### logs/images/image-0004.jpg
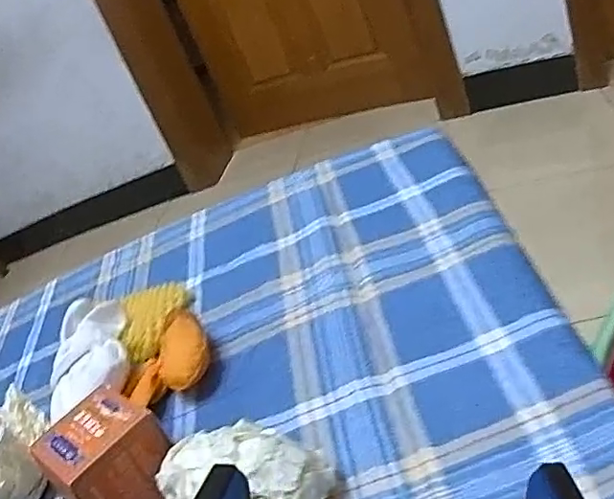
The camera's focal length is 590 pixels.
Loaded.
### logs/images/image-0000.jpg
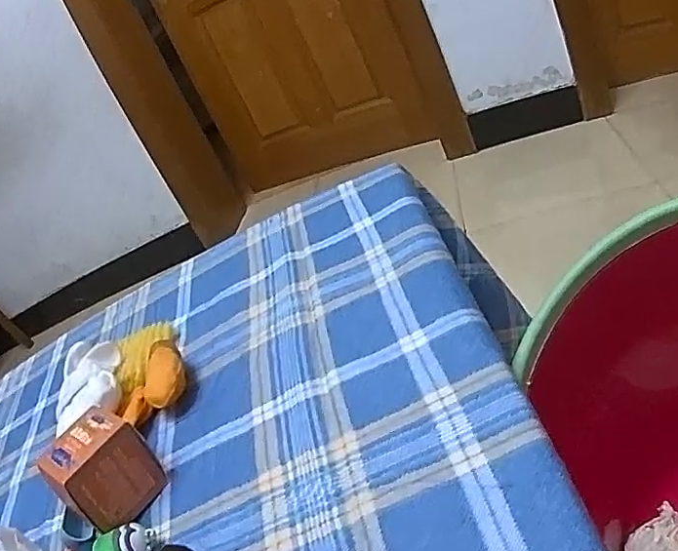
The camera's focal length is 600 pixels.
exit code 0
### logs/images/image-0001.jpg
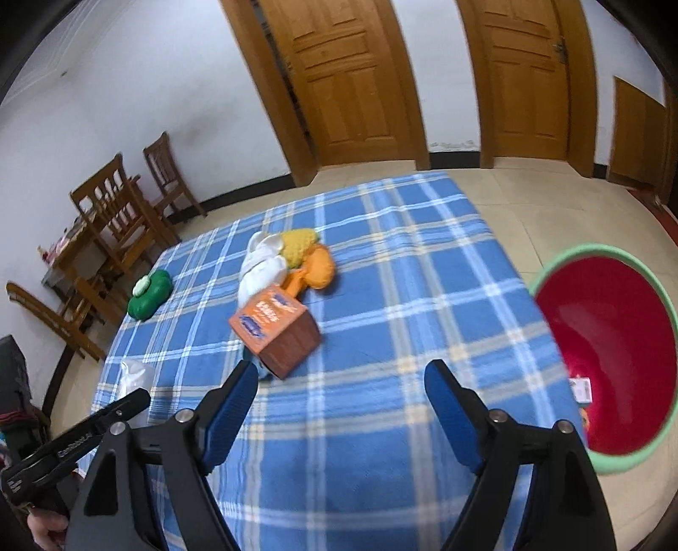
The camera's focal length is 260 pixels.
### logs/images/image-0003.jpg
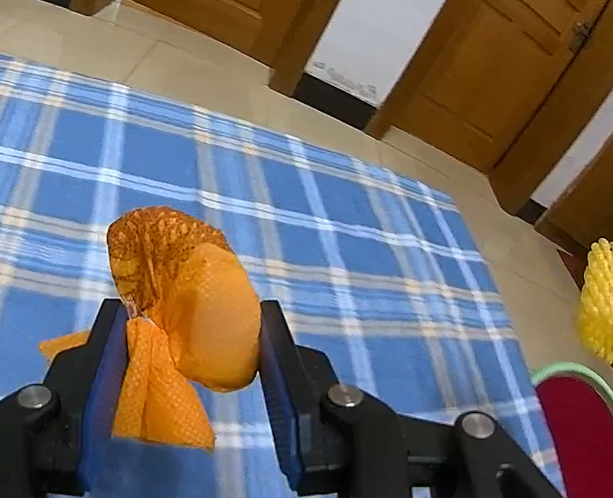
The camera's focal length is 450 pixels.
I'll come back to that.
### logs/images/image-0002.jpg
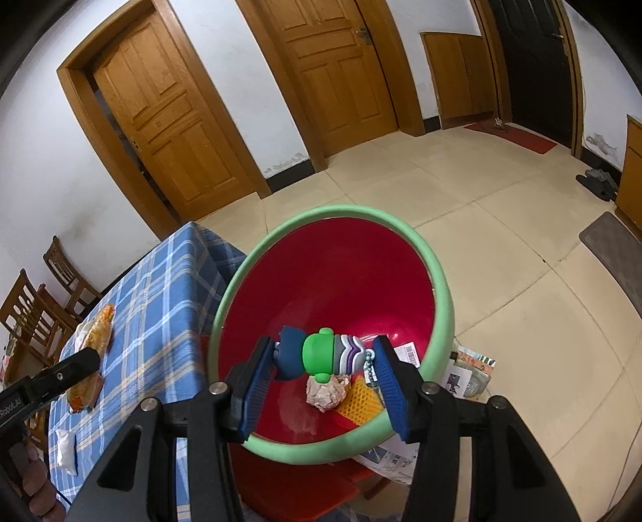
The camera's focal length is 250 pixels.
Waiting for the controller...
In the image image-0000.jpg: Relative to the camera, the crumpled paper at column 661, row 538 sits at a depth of 337 millimeters.
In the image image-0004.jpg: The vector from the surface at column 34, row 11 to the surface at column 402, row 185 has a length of 1818 millimeters.
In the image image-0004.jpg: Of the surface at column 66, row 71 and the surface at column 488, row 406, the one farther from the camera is the surface at column 66, row 71.
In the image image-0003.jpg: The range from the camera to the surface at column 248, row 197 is 300 millimeters.
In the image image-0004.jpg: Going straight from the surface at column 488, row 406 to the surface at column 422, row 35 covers 1600 millimeters.
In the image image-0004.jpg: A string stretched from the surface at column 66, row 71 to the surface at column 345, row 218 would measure 1786 millimeters.
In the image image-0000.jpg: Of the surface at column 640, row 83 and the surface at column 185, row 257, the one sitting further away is the surface at column 185, row 257.
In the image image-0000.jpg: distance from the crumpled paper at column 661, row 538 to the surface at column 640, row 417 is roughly 88 millimeters
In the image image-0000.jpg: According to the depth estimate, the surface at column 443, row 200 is 1653 millimeters from the camera.
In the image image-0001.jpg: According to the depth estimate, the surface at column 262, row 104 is 1342 millimeters from the camera.
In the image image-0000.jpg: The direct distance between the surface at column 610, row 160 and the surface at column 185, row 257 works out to 1454 millimeters.
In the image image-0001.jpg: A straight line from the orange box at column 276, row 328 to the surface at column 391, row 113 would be 1839 millimeters long.
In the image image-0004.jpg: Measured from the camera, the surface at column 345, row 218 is 377 millimeters away.
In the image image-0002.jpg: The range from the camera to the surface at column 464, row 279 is 745 millimeters.
